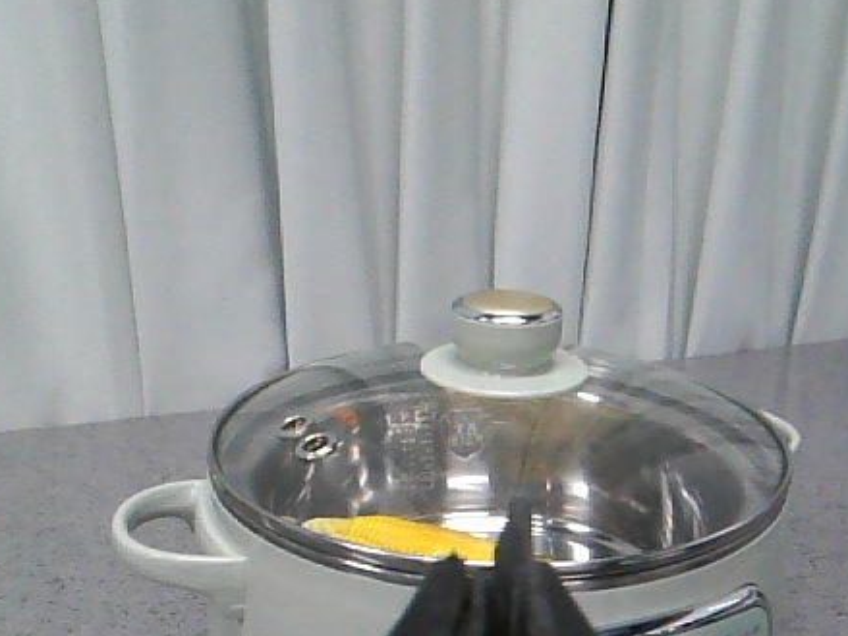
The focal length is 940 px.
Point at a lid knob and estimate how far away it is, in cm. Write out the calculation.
Position in the image: (507, 331)
Endpoints: (454, 332), (561, 332)
Size in pixels = 561 − 454 = 107 px
Real size ≈ 4.3 cm
Distance from the camera = focal length × real size ÷ size in pixels = 940 × 4.3 ÷ 107 = 37.8 cm
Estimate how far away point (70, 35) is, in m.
0.652
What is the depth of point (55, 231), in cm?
69.9
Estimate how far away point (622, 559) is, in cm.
30.3
